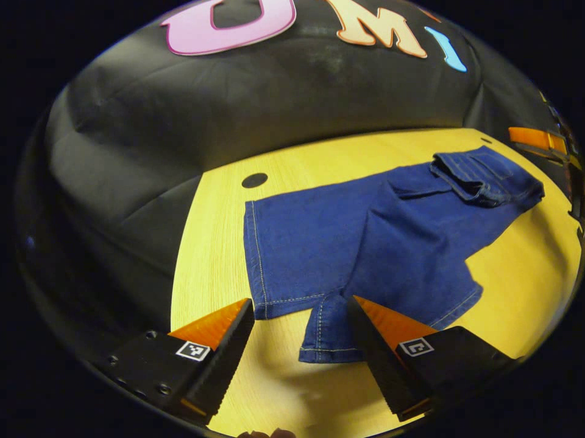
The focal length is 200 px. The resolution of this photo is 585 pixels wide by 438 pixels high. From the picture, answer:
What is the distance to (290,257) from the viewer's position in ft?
0.76

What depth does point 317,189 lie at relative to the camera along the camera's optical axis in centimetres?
31.7

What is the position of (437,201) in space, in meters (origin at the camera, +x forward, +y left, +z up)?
(0.238, -0.222, 0.033)

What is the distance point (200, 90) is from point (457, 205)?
1.742 ft

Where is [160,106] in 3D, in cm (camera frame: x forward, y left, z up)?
(27.5, 28.4, 27.5)

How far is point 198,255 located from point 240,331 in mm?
198

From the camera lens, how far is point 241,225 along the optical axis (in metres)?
0.30

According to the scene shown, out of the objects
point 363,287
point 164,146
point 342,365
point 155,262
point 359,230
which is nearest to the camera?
point 342,365

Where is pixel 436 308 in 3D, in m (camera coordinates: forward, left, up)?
(0.132, -0.139, -0.099)

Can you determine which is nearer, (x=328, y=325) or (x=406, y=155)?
(x=328, y=325)

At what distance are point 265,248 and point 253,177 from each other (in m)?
0.22

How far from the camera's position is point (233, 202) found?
353 millimetres

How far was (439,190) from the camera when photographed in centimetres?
24.6

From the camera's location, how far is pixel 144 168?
0.36m

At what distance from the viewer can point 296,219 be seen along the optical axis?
278mm

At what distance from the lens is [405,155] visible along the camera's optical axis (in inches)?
14.96

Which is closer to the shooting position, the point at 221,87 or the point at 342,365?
the point at 342,365

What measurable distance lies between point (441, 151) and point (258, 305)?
55.7 centimetres

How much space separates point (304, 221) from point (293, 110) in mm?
307

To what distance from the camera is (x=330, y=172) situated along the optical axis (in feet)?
1.21

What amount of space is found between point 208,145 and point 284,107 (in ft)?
0.66

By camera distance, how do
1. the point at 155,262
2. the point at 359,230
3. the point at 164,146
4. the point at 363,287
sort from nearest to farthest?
1. the point at 363,287
2. the point at 359,230
3. the point at 164,146
4. the point at 155,262
